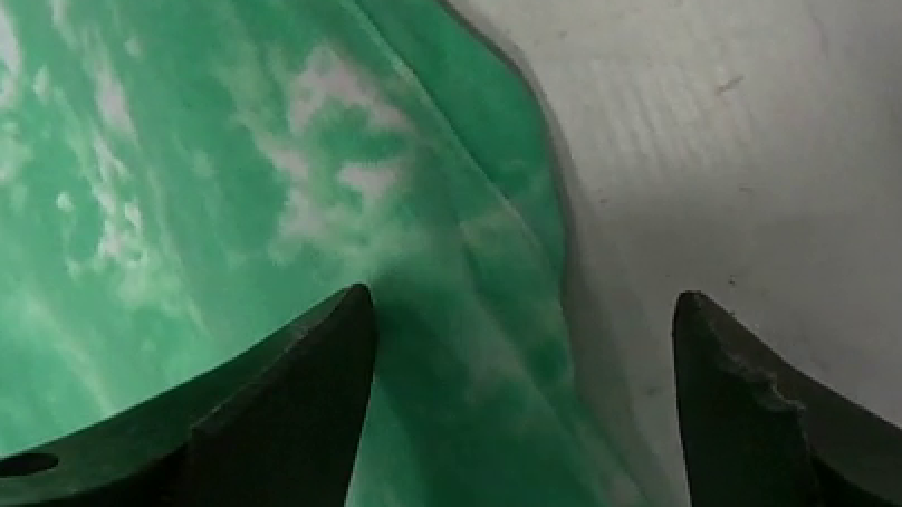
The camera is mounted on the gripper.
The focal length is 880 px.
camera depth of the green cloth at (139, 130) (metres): 0.181
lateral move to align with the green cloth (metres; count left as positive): 0.081
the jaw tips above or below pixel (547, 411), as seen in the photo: above
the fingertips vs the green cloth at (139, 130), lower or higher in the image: lower
